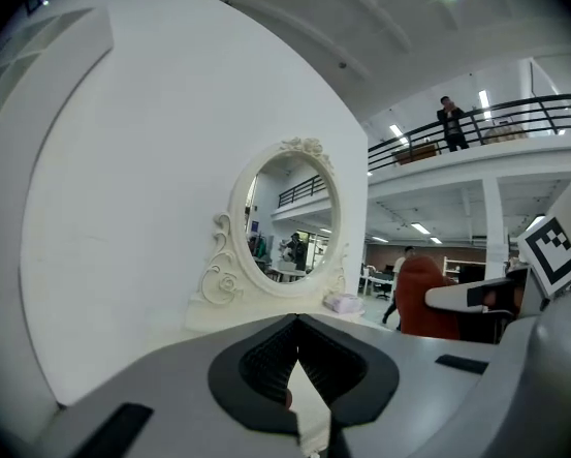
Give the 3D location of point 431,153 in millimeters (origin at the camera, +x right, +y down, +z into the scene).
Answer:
(2518, -1371, 1953)

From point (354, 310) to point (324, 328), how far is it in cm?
66.8

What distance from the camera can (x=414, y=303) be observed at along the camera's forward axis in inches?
6.06

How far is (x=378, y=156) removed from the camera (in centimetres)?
296.9

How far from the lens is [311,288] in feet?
2.09

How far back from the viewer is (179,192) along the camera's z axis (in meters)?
0.43

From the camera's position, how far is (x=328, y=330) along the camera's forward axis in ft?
0.25

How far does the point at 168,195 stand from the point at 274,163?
0.40 meters

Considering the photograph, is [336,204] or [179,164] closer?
[179,164]

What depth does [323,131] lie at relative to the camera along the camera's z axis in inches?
29.07

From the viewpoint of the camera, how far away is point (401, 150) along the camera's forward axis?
8.036 ft

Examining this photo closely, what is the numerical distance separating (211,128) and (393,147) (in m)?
3.54

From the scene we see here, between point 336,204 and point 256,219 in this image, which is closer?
point 256,219

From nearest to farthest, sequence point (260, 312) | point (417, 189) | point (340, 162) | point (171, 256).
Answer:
point (171, 256), point (260, 312), point (340, 162), point (417, 189)

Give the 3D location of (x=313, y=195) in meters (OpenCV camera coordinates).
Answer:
(0.132, -0.159, 0.727)

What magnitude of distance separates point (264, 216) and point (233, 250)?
178 mm

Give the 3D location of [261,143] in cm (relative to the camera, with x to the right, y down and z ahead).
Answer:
(-9.4, -33.1, 56.2)

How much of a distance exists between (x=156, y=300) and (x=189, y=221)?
0.880 feet

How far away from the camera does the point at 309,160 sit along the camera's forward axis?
69.1 centimetres

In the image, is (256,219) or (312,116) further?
(312,116)

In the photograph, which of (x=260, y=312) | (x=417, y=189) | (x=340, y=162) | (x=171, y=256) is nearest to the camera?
(x=171, y=256)

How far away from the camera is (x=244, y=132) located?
530 mm

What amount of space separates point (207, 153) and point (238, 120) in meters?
0.18
